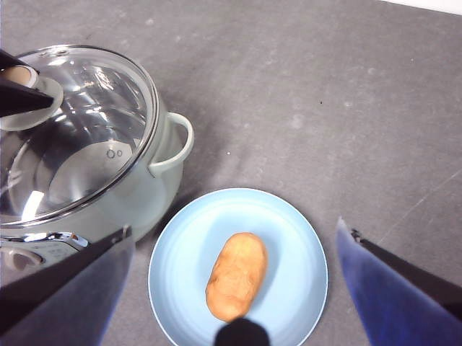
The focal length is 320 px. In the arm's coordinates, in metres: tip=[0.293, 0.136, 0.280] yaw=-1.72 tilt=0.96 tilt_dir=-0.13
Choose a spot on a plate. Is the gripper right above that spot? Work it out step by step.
Plate: pixel (289, 231)
Where the gripper would land: (242, 332)
Error right in the image ≈ 0.059 m
Error up in the image ≈ 0.110 m
Image right, in the arm's axes = (cos(yaw), sin(yaw)) = (cos(-1.72), sin(-1.72)) = (-0.149, -0.989)
Image up, in the arm's axes = (-sin(yaw), cos(yaw)) = (0.989, -0.149)
Move = error right × image right + error up × image up = 0.059 × (-0.149, -0.989) + 0.110 × (0.989, -0.149) = (0.100, -0.075) m
Goal = tip + move = (0.293, 0.136) + (0.100, -0.075) = (0.393, 0.061) m
Distance to move = √(0.100² + (-0.075)²) = 0.125 m
Lined up (within 0.02 m)? 0.125 ≥ 0.02, so no
